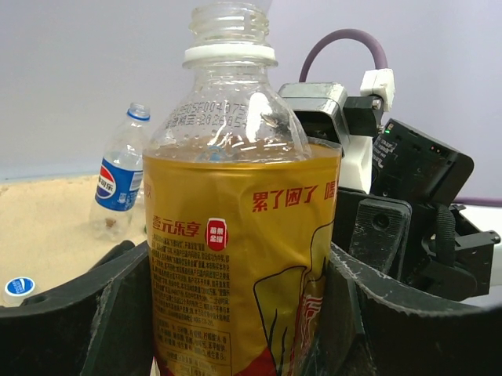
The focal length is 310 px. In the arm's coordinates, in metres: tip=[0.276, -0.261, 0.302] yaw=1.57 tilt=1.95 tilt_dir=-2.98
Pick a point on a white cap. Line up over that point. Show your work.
White cap: at (20, 287)
Where the gripper would land: below the picture
Error right in the picture ~ -0.184 m
Error up in the picture ~ 0.160 m
Picture right, in the arm's axes = (cos(yaw), sin(yaw)) = (cos(1.57), sin(1.57)) = (0.001, 1.000)
Picture up, in the arm's axes = (-sin(yaw), cos(yaw)) = (-1.000, 0.001)
Move = error right * picture right + error up * picture up = -0.184 * (0.001, 1.000) + 0.160 * (-1.000, 0.001) = (-0.160, -0.184) m
Goal = tip + move = (0.276, -0.261) + (-0.160, -0.184) = (0.116, -0.445) m
Length of the move = sqrt((-0.160)**2 + (-0.184)**2) = 0.244 m
Lined up before the move (within 0.02 m)? 0.244 >= 0.02, so no
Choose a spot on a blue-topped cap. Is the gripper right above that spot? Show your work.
Blue-topped cap: at (138, 111)
Where the gripper would land: below the picture
Error right in the picture ~ -0.141 m
Error up in the picture ~ 0.307 m
Picture right, in the arm's axes = (cos(yaw), sin(yaw)) = (cos(1.57), sin(1.57)) = (0.001, 1.000)
Picture up, in the arm's axes = (-sin(yaw), cos(yaw)) = (-1.000, 0.001)
Move = error right * picture right + error up * picture up = -0.141 * (0.001, 1.000) + 0.307 * (-1.000, 0.001) = (-0.307, -0.141) m
Goal = tip + move = (0.276, -0.261) + (-0.307, -0.141) = (-0.031, -0.402) m
Length of the move = sqrt((-0.307)**2 + (-0.141)**2) = 0.338 m
Lined up (within 0.02 m)? 0.338 >= 0.02, so no
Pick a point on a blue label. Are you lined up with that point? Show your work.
Blue label: at (119, 184)
Where the gripper would land: below the picture
Error right in the picture ~ -0.137 m
Error up in the picture ~ 0.291 m
Picture right, in the arm's axes = (cos(yaw), sin(yaw)) = (cos(1.57), sin(1.57)) = (0.001, 1.000)
Picture up, in the arm's axes = (-sin(yaw), cos(yaw)) = (-1.000, 0.001)
Move = error right * picture right + error up * picture up = -0.137 * (0.001, 1.000) + 0.291 * (-1.000, 0.001) = (-0.291, -0.137) m
Goal = tip + move = (0.276, -0.261) + (-0.291, -0.137) = (-0.015, -0.398) m
Length of the move = sqrt((-0.291)**2 + (-0.137)**2) = 0.322 m
Lined up (within 0.02 m)? 0.322 >= 0.02, so no
